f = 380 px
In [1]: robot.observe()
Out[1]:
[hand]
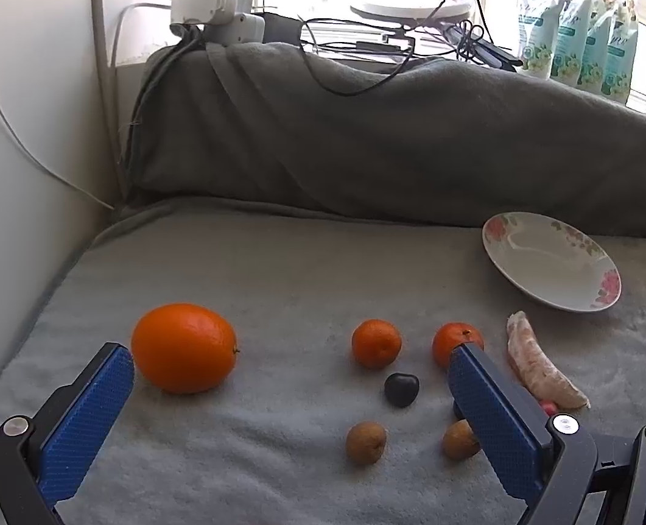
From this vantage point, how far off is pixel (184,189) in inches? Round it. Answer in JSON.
{"estimate_in": 17}
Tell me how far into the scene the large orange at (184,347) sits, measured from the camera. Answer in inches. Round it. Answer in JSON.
{"estimate_in": 9}
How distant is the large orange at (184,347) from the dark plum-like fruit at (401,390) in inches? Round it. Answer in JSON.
{"estimate_in": 6}
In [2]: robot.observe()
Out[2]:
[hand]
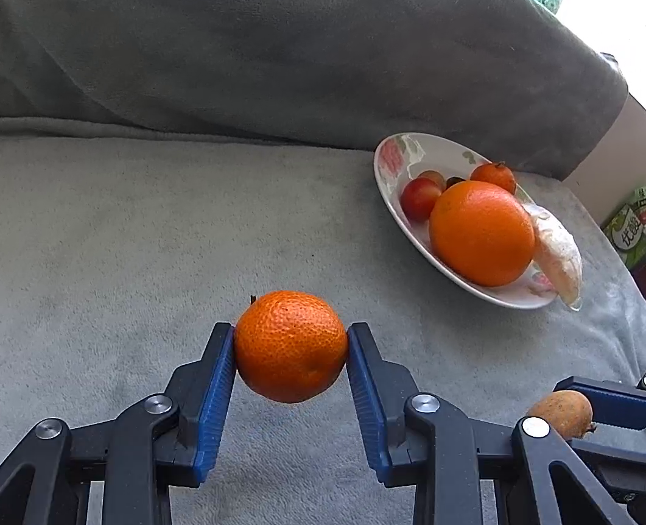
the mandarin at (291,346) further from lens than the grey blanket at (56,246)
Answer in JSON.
{"estimate": false}
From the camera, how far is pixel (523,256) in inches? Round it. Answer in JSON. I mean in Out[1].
{"estimate_in": 15}
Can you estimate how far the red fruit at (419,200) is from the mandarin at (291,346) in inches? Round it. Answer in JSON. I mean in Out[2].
{"estimate_in": 7}
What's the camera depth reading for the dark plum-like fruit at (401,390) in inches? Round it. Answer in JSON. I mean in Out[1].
{"estimate_in": 10}
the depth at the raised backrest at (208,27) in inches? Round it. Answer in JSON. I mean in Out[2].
{"estimate_in": 7}
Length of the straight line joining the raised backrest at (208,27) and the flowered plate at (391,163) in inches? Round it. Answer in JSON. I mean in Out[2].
{"estimate_in": 6}
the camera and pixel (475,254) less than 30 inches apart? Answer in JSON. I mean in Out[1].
{"estimate": true}
